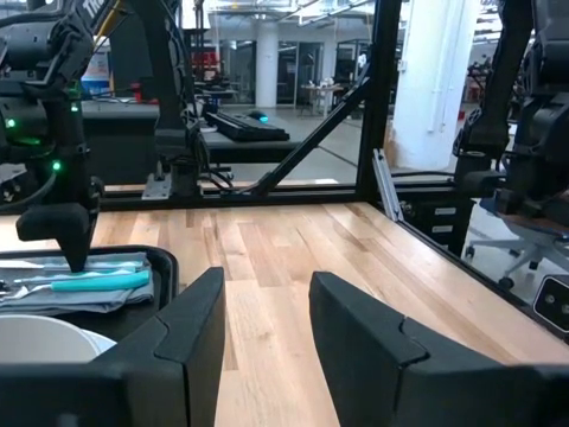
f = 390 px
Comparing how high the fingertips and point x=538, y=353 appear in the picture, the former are higher.
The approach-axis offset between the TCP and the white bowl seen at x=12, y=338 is 13 cm.
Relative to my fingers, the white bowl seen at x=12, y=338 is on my left.
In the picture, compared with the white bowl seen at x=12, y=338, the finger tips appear higher.
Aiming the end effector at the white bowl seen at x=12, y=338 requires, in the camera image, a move down.
